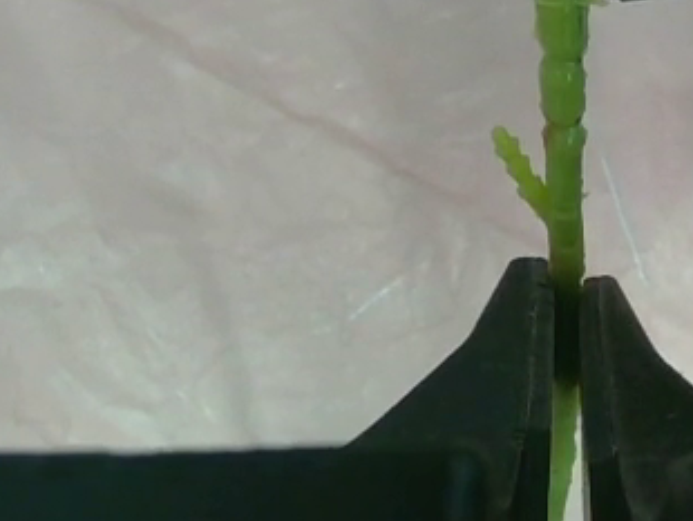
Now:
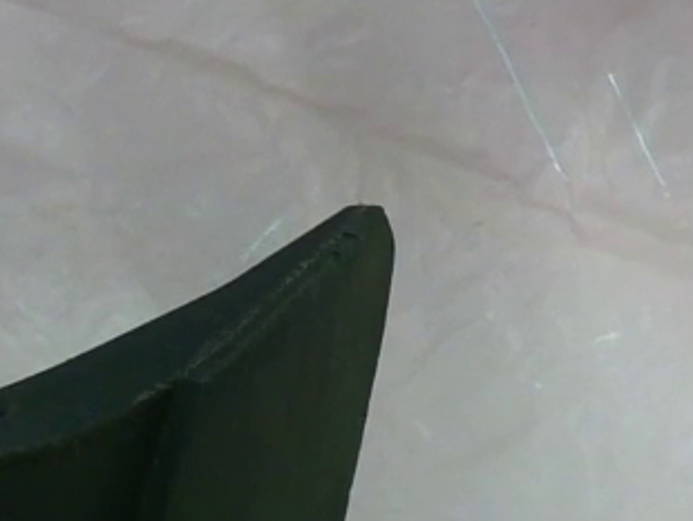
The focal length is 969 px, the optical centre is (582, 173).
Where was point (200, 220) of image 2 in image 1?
[319, 278]
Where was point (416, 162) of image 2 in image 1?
[516, 252]
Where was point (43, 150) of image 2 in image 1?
[195, 198]
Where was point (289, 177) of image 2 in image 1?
[402, 251]
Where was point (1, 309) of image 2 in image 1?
[132, 335]
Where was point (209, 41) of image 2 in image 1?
[352, 122]
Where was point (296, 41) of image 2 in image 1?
[426, 132]
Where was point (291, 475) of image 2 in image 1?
on the gripper
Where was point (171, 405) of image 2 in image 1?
on the gripper
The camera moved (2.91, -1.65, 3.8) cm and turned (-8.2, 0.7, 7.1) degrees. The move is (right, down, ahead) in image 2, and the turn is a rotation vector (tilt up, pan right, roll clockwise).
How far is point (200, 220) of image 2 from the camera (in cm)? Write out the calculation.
Match in image 1: (319, 278)
Lens distortion: small
Corrected for the turn = (319, 278) rotated by (8.2, -0.7, -7.1) degrees = (315, 172)
Shift in x = 315 - 200 = 115 px
Pixels from centre = 315 - 582 = -267 px
Depth = (focal length × move right - pixels from centre × move ahead) / shift = (969 × 2.91 - (-267) × 3.8) / 115 = (2819.79 - (-1014.6)) / 115 = 3834.39 / 115 = 33.3 cm
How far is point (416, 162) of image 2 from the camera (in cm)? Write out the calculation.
Match in image 1: (516, 252)
Lens distortion: small
Corrected for the turn = (516, 252) rotated by (8.2, -0.7, -7.1) degrees = (506, 122)
Shift in x = 506 - 416 = 90 px
Pixels from centre = 506 - 582 = -76 px
Depth = (focal length × move right - pixels from centre × move ahead) / shift = (969 × 2.91 - (-76) × 3.8) / 90 = (2819.79 - (-288.8)) / 90 = 3108.59 / 90 = 34.5 cm
